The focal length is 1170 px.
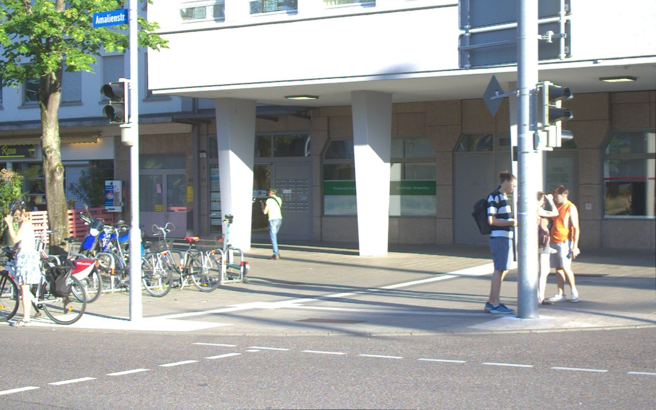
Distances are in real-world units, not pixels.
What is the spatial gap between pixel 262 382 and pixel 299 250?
19913mm

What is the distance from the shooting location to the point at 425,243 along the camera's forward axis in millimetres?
32071

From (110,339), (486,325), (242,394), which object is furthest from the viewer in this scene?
(486,325)

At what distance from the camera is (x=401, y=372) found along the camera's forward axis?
424 inches

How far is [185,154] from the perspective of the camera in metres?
38.1

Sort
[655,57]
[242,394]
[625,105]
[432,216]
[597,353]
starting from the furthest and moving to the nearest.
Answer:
[432,216], [625,105], [655,57], [597,353], [242,394]

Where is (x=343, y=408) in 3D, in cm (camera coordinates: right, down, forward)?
(14, 156, 886)

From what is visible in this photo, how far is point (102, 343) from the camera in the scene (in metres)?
13.1

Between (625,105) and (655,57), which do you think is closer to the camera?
(655,57)

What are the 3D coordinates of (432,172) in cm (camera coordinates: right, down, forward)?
(304, -82, 3356)

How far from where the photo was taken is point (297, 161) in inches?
1382

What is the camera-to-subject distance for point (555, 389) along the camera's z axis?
9702 millimetres

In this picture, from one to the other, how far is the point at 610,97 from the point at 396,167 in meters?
5.71

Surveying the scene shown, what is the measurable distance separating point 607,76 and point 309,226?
12.5m

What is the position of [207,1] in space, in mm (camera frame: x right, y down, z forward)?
(-2858, -4772, 28270)

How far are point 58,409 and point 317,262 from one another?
1822cm

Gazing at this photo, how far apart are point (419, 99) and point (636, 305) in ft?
49.2

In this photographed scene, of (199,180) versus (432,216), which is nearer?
(432,216)

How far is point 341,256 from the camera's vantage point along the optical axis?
28.5 meters

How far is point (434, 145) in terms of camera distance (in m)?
33.5

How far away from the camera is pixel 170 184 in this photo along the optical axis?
38450 millimetres

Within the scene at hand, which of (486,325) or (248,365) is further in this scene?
(486,325)

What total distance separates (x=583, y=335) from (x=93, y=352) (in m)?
5.93
